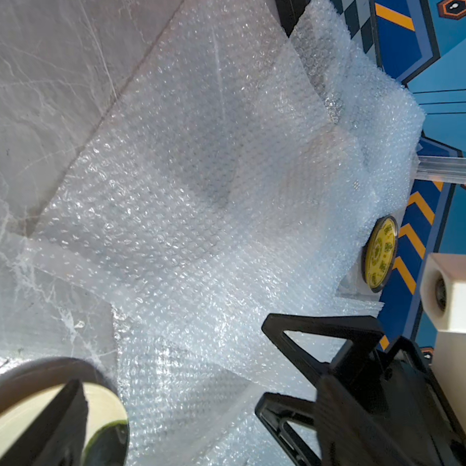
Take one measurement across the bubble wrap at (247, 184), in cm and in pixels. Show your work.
Real size: about 45.2 cm
Edges: (131, 424), (333, 9)
Apparent size = sqrt((333 - 131)^2 + (424 - 9)^2) = 462 px
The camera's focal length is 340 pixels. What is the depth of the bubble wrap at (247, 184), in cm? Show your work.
Distance from the camera = focal length * real size / apparent size = 340 * 45.2 / 462 = 33.3 cm
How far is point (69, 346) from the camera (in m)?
0.27
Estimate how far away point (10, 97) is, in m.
0.22
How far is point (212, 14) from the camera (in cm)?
31.4
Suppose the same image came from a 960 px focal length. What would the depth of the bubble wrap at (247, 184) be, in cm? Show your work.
Distance from the camera = focal length * real size / apparent size = 960 * 45.2 / 462 = 93.9 cm
